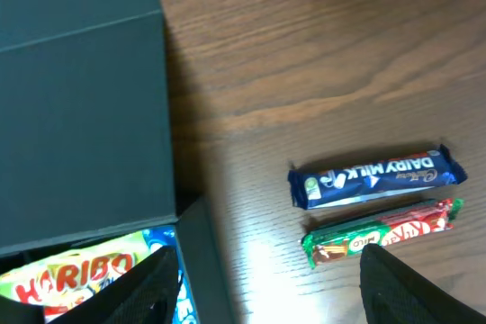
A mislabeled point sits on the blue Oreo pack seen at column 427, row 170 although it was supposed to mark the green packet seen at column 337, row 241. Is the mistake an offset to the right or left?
Right

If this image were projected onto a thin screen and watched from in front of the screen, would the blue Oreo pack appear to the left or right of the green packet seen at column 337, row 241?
Right

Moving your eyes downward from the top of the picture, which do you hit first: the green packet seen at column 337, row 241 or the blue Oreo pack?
The blue Oreo pack

